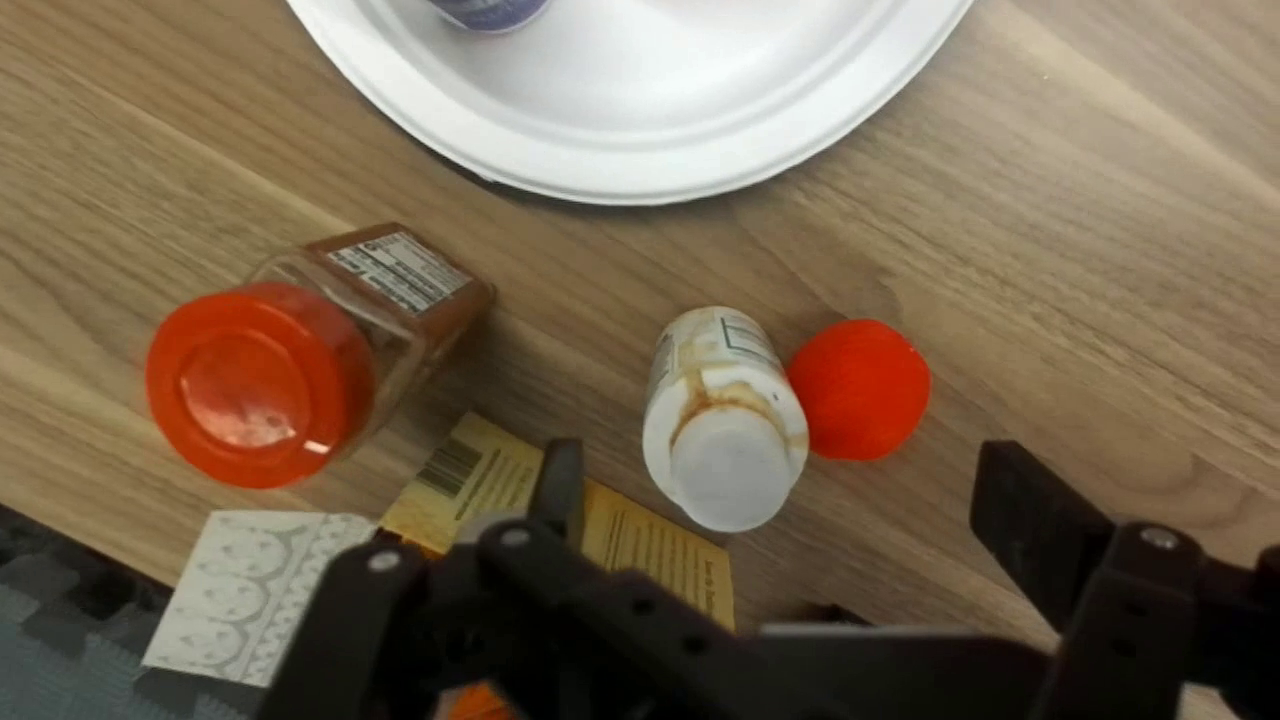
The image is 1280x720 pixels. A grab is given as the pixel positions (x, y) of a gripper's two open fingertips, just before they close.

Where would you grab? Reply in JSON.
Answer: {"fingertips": [[224, 226], [394, 467]]}

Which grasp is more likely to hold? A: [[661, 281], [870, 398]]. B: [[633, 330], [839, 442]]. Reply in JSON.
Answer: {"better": "B", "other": "slips"}

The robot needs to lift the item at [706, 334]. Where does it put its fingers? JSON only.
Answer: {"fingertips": [[609, 427], [839, 399]]}

